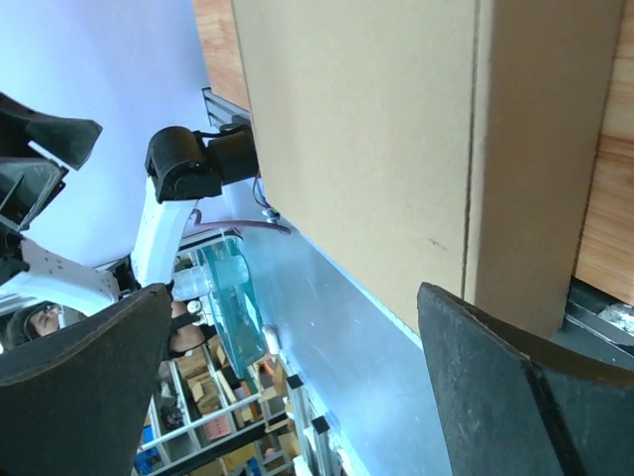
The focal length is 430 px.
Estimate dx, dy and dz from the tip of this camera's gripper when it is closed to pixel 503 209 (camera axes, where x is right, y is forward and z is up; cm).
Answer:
(8.4, 1.4, 2.8)

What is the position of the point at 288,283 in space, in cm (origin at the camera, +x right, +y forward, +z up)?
(-4.6, 67.5, -7.1)

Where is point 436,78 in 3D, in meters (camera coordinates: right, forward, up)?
(0.043, 0.154, 0.057)

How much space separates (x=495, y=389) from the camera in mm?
86

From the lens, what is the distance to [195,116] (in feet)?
2.665

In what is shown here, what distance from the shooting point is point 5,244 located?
466mm

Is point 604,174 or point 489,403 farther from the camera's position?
point 604,174

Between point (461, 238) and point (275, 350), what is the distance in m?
0.794

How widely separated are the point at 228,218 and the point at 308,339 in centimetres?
34.9

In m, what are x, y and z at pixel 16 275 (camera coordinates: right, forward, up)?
(-0.368, 0.497, -0.046)

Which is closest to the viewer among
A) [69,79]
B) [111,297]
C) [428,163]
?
[428,163]

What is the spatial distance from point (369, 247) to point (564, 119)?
114mm

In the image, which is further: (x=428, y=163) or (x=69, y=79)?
(x=69, y=79)

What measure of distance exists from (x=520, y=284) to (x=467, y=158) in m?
0.066

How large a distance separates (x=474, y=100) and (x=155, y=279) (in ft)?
1.960

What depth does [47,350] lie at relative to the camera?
0.081m

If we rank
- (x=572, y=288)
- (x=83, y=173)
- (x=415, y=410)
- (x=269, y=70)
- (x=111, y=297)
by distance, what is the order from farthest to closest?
(x=83, y=173) > (x=111, y=297) > (x=415, y=410) > (x=269, y=70) > (x=572, y=288)

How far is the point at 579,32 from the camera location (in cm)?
14.5

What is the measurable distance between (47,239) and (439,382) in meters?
0.860

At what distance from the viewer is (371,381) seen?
0.474 m

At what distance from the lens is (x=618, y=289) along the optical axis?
18.5 centimetres

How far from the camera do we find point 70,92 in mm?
703

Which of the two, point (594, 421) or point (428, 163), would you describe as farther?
point (428, 163)

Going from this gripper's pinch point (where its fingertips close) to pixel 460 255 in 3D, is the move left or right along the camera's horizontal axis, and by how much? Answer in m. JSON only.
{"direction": "right", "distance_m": 0.072}

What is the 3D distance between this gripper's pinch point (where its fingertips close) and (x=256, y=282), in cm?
80.0

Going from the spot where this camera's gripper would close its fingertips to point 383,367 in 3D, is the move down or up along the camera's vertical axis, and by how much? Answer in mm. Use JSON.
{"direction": "down", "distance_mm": 113}

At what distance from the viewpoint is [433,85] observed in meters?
0.156
